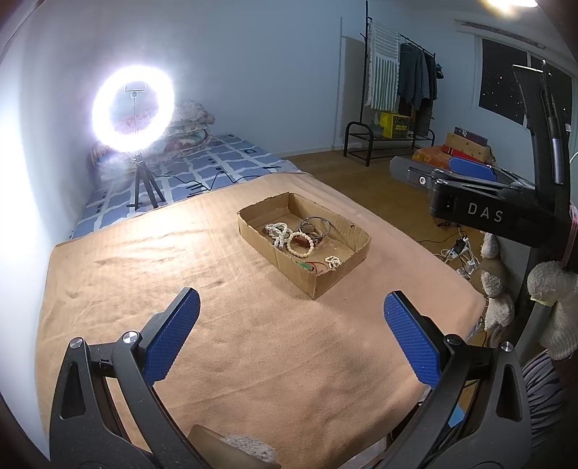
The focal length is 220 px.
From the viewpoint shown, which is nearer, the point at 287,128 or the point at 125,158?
the point at 125,158

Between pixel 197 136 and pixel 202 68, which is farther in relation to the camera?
pixel 202 68

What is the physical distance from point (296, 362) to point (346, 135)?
2.141m

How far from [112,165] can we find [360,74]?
97.61 inches

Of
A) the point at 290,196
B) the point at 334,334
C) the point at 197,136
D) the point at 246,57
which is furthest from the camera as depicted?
the point at 246,57

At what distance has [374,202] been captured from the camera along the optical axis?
4.601 ft

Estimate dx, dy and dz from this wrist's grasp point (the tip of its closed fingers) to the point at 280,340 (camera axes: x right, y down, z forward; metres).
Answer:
(-0.014, 0.140, 0.185)

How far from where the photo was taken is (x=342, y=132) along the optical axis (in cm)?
228.3

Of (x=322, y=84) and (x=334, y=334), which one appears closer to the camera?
(x=334, y=334)

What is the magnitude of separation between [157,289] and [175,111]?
1012 millimetres

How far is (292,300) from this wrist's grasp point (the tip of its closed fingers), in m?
0.267

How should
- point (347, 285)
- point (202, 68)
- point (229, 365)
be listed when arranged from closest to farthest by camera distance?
point (229, 365), point (347, 285), point (202, 68)

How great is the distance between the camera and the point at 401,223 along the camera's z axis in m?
1.190

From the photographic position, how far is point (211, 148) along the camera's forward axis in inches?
50.24

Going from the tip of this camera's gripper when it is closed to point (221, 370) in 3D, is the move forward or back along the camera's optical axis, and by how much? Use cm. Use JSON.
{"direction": "forward", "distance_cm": 13.6}

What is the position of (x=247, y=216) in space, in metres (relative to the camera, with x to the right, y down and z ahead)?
(-0.100, -0.026, 0.525)

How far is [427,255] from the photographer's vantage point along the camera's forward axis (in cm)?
48.1

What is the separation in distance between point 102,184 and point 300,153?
1.784 meters

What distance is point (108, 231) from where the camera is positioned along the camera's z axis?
0.523m

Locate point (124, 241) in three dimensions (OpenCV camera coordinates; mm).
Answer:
(-456, 38, 493)

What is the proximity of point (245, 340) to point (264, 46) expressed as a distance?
198.8cm

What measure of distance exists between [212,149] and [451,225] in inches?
62.26

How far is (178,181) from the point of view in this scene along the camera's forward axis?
0.845 metres

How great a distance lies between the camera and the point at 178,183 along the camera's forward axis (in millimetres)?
831

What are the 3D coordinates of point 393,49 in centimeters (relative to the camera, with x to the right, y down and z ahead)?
(103.9, -178.0, 150.4)

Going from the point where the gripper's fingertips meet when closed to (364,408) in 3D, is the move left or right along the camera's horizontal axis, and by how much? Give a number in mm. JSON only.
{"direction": "right", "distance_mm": 104}

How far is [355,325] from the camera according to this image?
33.7cm
